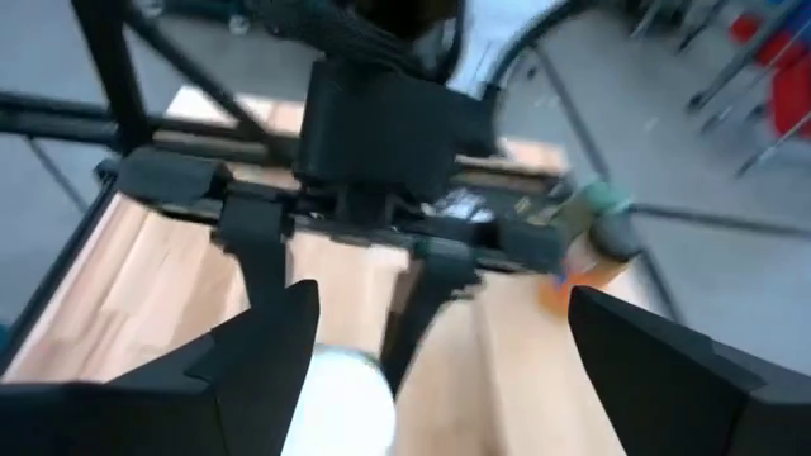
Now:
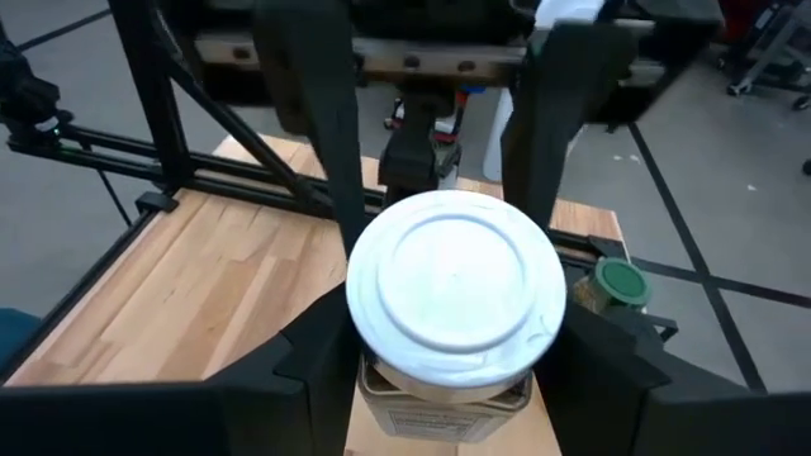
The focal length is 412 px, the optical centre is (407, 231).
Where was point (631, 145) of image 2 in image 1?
[548, 90]
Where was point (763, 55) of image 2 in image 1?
out of view
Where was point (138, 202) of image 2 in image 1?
[98, 169]
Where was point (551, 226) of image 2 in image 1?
[508, 164]
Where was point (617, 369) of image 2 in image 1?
on the gripper
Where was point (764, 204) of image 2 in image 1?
[661, 137]
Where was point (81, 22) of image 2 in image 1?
out of view
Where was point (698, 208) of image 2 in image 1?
[610, 144]
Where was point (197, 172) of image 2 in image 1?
[156, 135]
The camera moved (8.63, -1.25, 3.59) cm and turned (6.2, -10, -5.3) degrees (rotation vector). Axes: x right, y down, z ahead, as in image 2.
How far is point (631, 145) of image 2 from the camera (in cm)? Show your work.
In image 1: (548, 90)
Lens distortion: small
Corrected for the turn = (548, 90) rotated by (-6.2, 10, 5.3) degrees = (640, 146)
Parallax in x = 640 - 631 = 9 px, too small to triangulate
Depth by eye: about 257.2 cm
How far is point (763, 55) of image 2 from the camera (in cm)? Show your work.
In image 1: out of view, so can't triangulate
Depth by eye: about 338.1 cm
